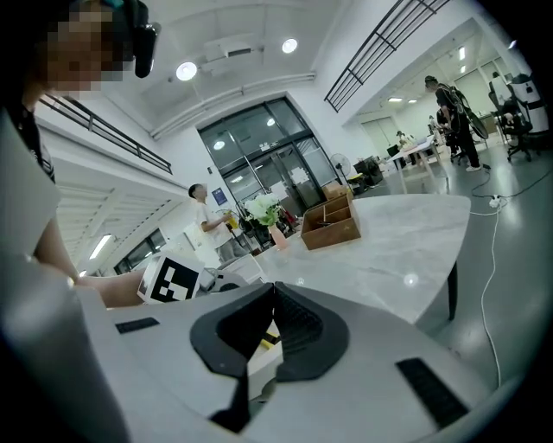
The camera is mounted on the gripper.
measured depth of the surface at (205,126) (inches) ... 141
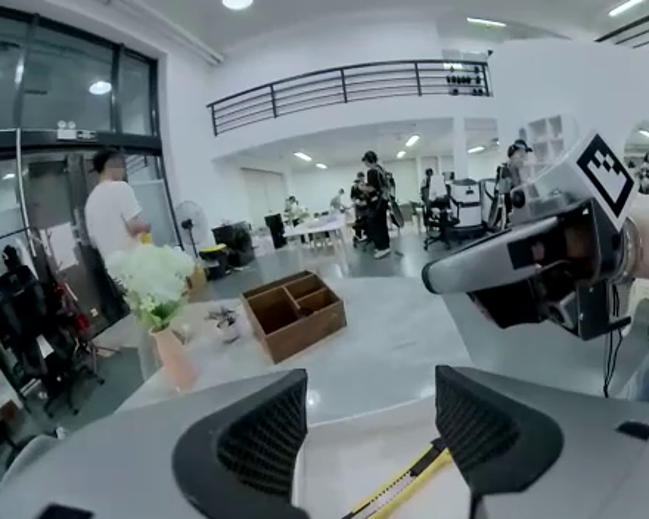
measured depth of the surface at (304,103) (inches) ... 163
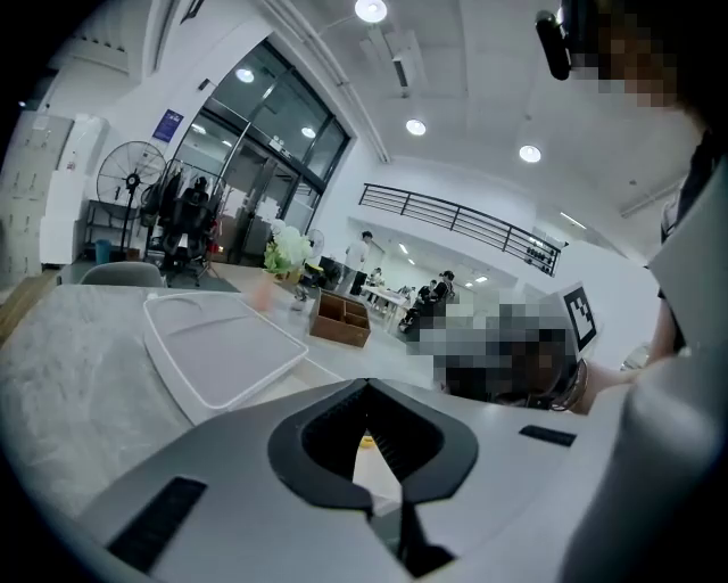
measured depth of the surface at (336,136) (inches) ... 151
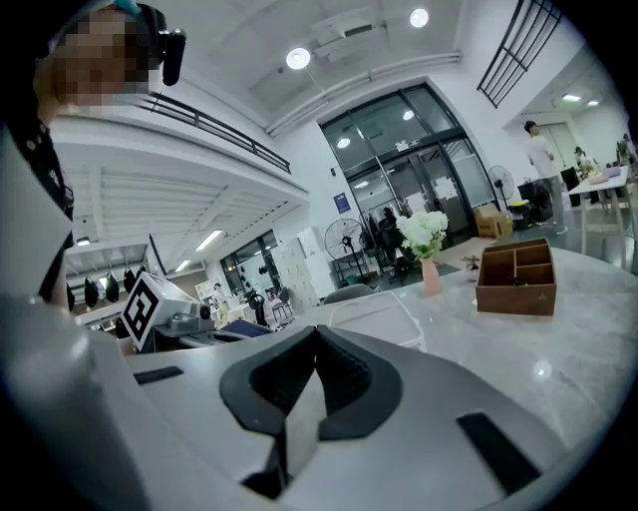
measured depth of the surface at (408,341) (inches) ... 9
